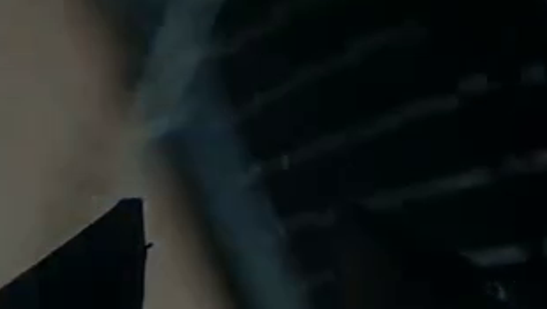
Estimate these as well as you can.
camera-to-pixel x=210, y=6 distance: 29.9 cm
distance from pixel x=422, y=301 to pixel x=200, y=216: 25.9 cm
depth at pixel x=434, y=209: 25.8 cm
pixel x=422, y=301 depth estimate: 7.9 cm
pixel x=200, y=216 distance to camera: 33.0 cm
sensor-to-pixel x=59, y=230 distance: 28.1 cm
